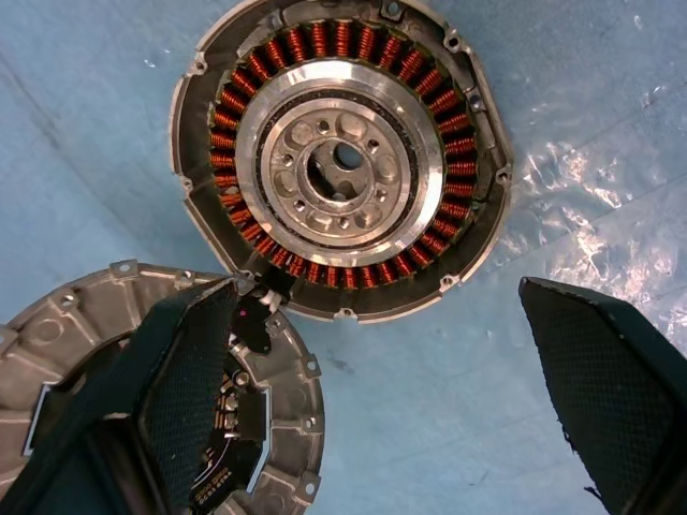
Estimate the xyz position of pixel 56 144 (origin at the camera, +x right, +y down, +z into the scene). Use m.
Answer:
(-0.115, -0.047, 0.167)

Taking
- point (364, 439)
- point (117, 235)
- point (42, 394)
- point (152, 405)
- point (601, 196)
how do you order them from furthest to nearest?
point (364, 439)
point (117, 235)
point (601, 196)
point (42, 394)
point (152, 405)

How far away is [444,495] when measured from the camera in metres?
0.227

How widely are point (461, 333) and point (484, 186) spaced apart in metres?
0.072

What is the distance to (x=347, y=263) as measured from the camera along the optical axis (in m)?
0.132

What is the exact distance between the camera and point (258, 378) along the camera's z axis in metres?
0.128

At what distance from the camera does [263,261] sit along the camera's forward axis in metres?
0.140

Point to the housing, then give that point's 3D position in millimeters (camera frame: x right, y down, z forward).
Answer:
(340, 159), at (-1, -31, 130)

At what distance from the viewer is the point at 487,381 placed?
7.02 inches

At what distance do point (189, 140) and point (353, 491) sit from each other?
0.214 meters

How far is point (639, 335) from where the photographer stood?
0.222 feet

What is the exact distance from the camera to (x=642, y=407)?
0.204 ft

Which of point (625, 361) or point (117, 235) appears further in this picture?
point (117, 235)

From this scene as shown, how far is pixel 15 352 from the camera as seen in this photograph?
105 mm

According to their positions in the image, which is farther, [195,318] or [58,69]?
[58,69]

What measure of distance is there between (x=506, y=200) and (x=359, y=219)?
41 mm

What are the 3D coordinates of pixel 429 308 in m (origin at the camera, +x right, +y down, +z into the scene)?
(0.034, 0.019, 0.166)
